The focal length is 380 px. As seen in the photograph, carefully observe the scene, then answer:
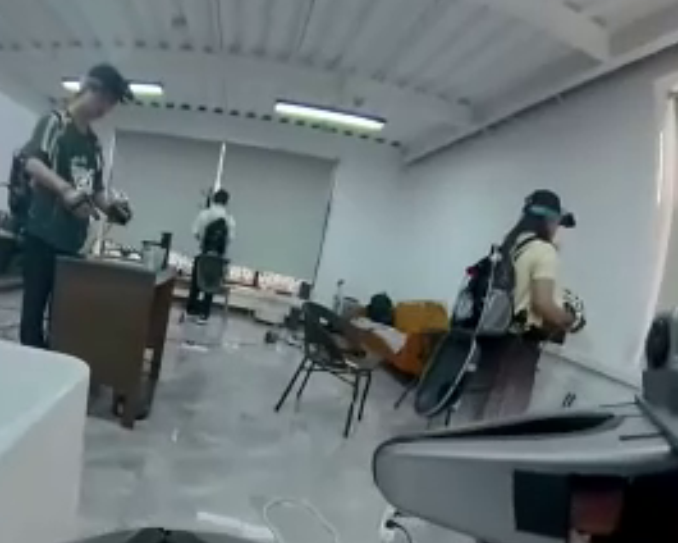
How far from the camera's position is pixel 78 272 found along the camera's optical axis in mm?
1395

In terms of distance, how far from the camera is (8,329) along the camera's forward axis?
2.254 m

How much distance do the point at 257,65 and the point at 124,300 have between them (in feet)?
11.391

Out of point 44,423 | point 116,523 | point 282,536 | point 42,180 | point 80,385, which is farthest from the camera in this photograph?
point 42,180

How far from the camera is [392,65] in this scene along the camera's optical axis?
3918mm

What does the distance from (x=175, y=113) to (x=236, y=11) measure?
6.481 feet

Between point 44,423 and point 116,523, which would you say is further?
point 116,523

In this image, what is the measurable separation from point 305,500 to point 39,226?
1716 millimetres

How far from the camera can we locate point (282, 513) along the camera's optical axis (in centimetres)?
128.2

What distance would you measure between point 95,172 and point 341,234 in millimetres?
3845

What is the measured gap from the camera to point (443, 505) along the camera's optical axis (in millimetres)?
125

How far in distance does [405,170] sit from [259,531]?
5.012m

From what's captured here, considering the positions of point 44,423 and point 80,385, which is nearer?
point 44,423

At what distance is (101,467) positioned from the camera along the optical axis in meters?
1.122

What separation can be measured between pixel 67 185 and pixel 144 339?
2.639ft

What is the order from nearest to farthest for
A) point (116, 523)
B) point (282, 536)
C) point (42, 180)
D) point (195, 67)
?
point (116, 523), point (282, 536), point (42, 180), point (195, 67)

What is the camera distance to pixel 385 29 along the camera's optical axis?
330.8cm

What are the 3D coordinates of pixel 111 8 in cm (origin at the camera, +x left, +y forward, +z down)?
(177.7, 287.6, -251.8)

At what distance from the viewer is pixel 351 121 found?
14.976 feet

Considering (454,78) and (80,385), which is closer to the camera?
(80,385)

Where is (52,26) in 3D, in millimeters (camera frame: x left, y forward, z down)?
(2535, 2949, -2663)

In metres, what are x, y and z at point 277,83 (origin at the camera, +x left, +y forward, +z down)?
(0.533, 4.106, -2.015)

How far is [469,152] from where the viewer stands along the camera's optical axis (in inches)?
187.93
